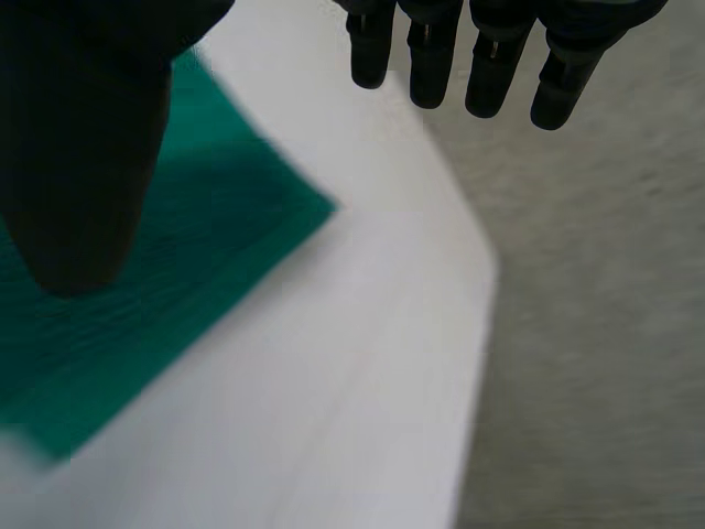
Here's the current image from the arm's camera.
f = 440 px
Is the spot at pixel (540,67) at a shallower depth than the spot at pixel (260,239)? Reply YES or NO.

NO

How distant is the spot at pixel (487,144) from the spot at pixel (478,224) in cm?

11.2 centimeters

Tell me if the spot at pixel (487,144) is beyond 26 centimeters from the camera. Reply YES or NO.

YES

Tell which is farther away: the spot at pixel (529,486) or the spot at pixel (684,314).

The spot at pixel (529,486)

